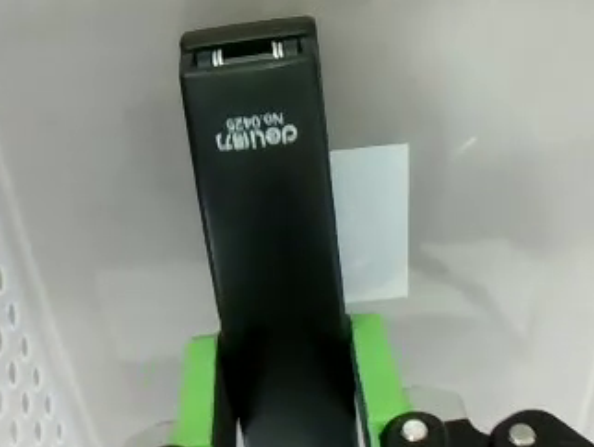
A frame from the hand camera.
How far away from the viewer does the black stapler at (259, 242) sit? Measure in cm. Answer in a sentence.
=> The black stapler at (259, 242) sits about 13.3 cm away.
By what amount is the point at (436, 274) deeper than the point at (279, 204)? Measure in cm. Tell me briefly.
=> Looks like 6.7 cm.
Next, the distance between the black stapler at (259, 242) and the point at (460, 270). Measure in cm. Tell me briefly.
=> Approximately 8.6 cm.
